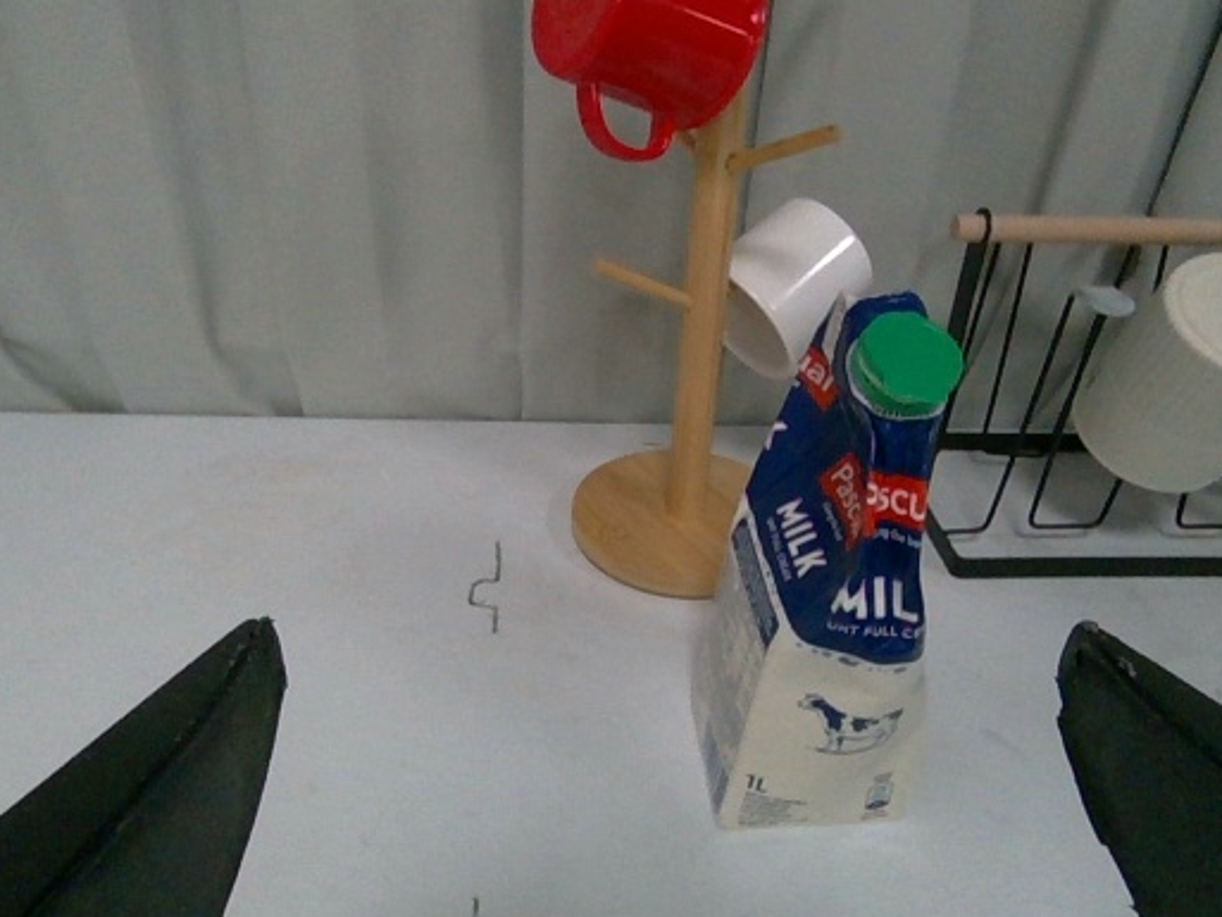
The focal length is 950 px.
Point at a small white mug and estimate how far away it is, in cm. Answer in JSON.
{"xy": [1220, 353], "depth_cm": 40.8}
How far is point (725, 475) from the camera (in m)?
0.563
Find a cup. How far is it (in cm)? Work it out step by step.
Location: (649, 15)
Opposite edges: (535, 2), (746, 78)
Size in the image = √((746 - 535)² + (78 - 2)²) = 224 px
Real size ≈ 9.0 cm
Depth = focal length × real size / size in the image = 950 × 9.0 / 224 = 38.2 cm
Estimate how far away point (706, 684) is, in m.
0.413
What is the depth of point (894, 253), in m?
0.546
